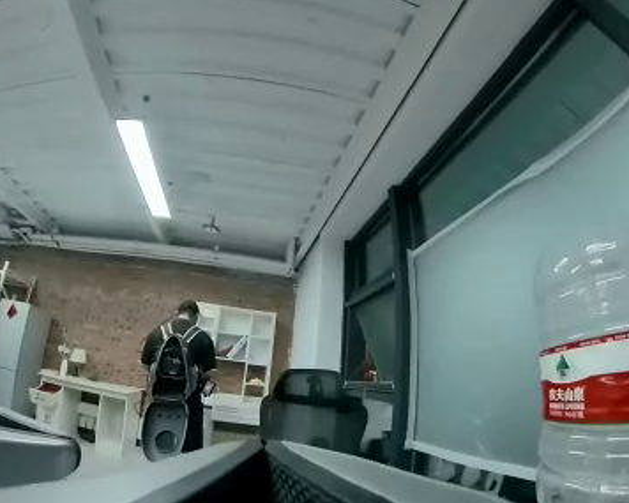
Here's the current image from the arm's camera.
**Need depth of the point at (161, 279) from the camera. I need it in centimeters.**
About 317.5 centimeters

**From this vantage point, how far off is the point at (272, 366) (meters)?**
About 3.083 meters

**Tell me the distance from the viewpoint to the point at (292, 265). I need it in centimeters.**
About 342.4 centimeters

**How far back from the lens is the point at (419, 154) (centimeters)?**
About 180.9 centimeters

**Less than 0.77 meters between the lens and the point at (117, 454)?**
No

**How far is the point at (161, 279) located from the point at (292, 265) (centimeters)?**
About 176.2 centimeters

